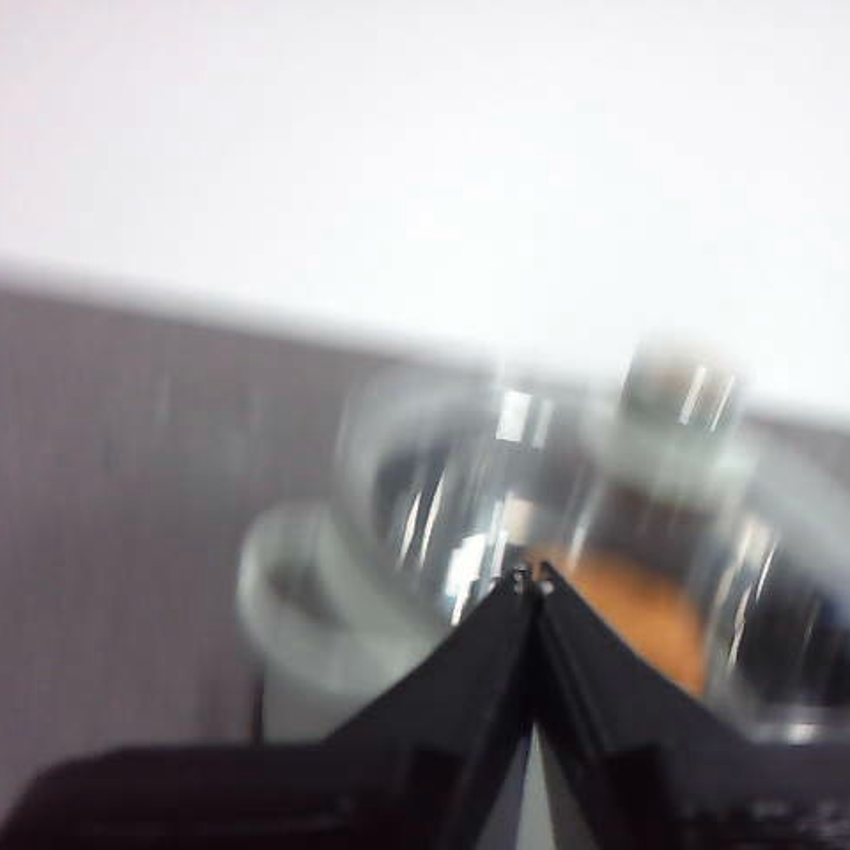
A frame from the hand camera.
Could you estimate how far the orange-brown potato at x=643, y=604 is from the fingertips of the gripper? 24 cm.
